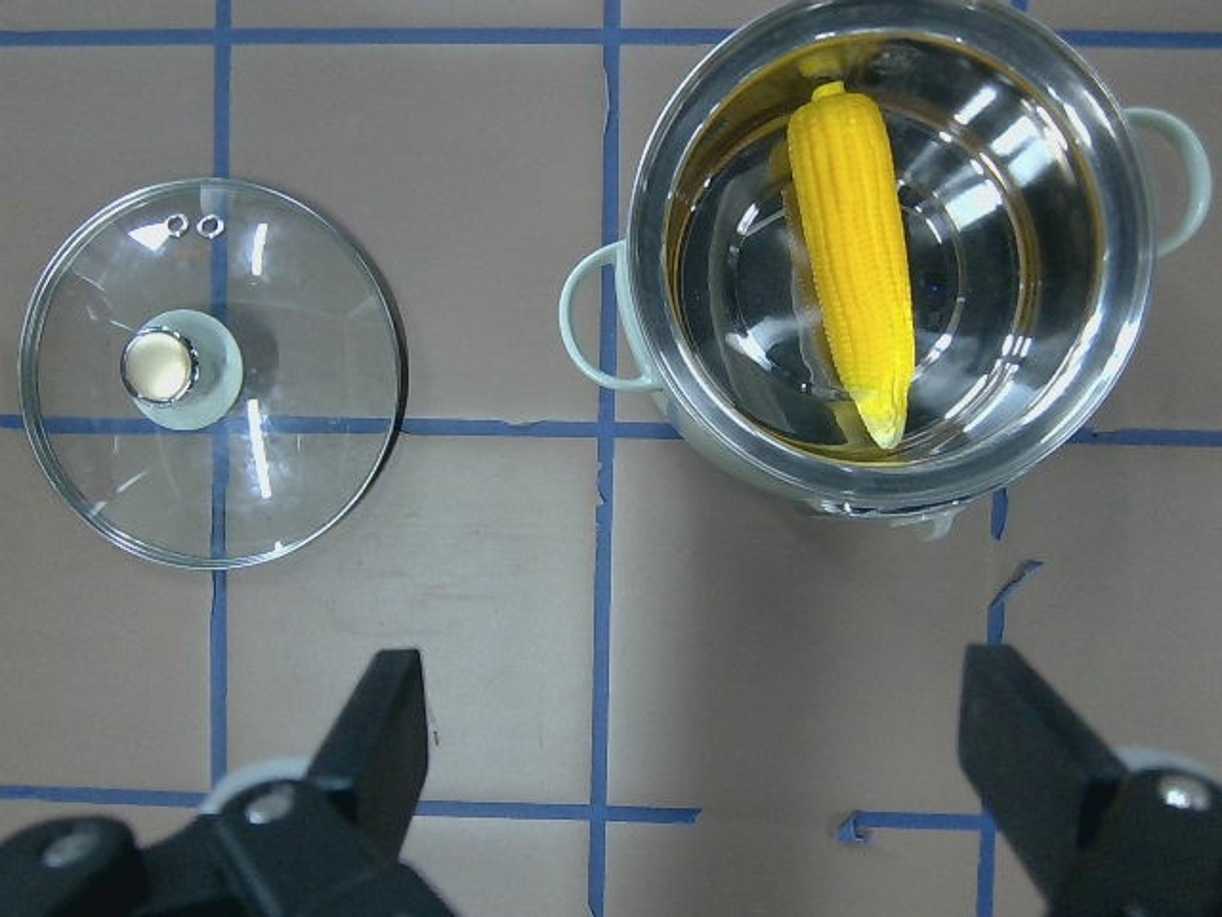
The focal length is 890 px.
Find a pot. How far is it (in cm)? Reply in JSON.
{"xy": [1024, 182], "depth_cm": 44.9}
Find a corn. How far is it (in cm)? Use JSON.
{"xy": [842, 163], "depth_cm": 44.3}
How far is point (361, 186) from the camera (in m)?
0.547
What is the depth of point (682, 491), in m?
0.548
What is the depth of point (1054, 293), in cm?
44.1
